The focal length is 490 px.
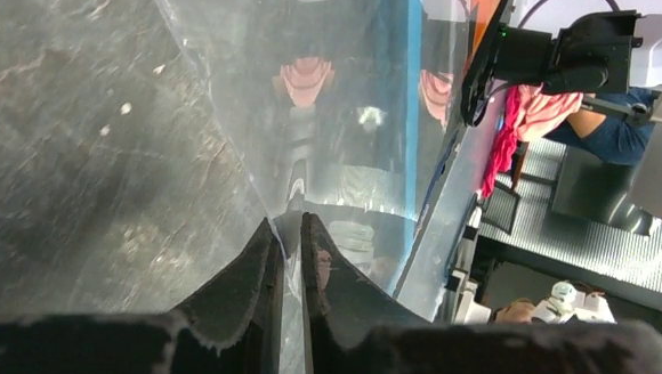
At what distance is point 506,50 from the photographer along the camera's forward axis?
0.565 m

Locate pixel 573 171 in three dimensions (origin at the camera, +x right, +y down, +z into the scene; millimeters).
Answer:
(1970, -130, 4151)

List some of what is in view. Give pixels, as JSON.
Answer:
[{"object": "clear sheet", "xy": [341, 58]}]

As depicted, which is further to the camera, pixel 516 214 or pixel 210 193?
pixel 516 214

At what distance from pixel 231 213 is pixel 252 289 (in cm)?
8.6

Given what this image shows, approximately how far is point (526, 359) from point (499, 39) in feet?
1.918

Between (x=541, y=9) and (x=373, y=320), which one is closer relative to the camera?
(x=373, y=320)

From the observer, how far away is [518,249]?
4.074m

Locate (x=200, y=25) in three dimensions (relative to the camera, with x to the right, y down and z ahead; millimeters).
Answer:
(-35, -43, 127)

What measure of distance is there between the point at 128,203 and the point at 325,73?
0.110 metres

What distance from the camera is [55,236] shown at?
105 millimetres

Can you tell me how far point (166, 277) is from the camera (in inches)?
5.81

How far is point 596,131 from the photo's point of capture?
158.9 centimetres

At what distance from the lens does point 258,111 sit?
16.7 centimetres

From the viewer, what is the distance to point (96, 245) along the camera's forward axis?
0.385 ft

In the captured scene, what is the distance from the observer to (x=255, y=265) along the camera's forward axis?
100 mm

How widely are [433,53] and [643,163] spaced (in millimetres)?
1067

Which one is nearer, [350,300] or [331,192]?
[350,300]
